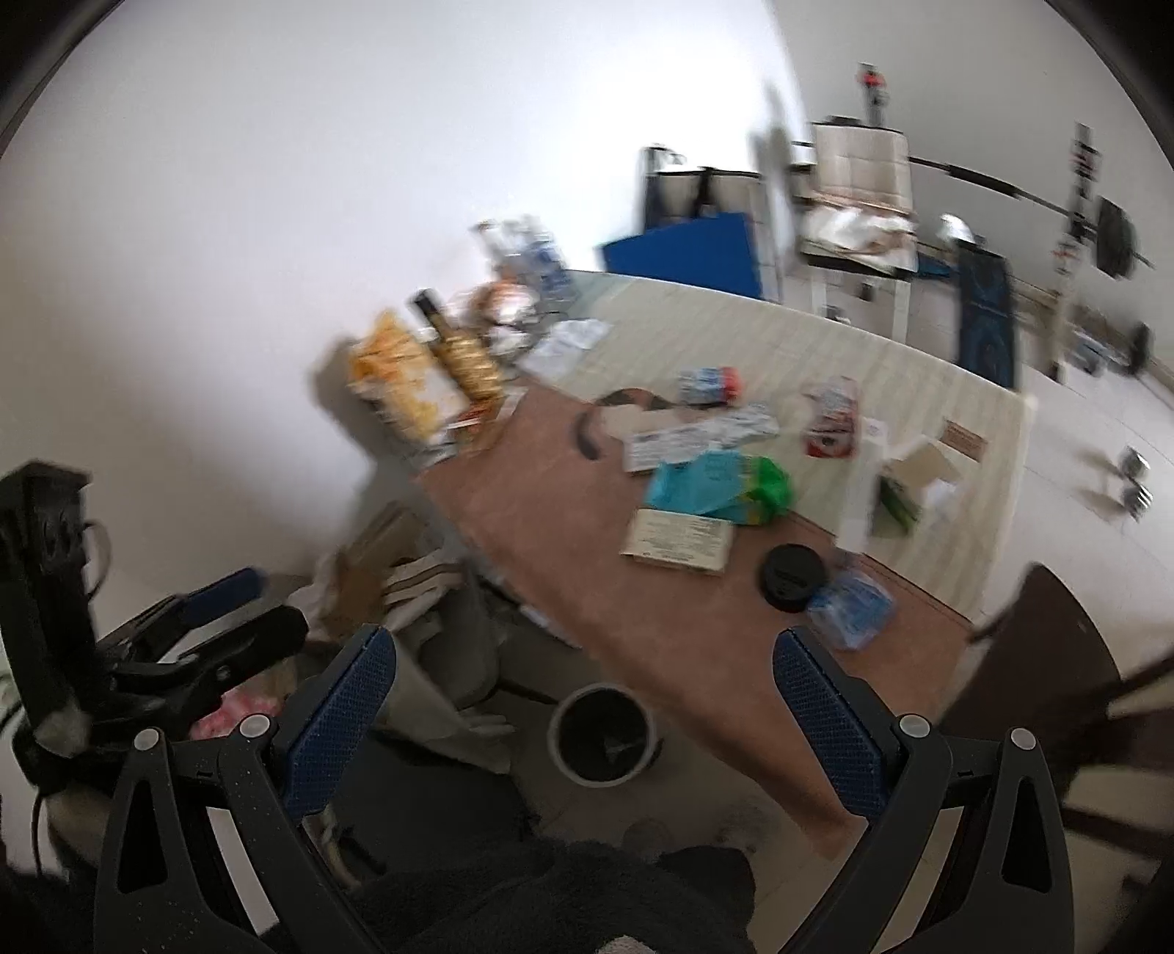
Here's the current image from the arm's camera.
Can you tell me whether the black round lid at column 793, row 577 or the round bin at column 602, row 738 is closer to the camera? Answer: the black round lid
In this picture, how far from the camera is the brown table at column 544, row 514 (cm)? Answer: approximately 70.2 centimetres
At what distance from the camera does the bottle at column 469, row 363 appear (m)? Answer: approximately 0.856 metres
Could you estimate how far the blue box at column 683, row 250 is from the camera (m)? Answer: approximately 1.145 metres
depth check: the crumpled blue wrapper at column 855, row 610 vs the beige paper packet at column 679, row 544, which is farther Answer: the beige paper packet
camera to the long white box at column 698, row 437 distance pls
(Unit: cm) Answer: approximately 66.6 centimetres
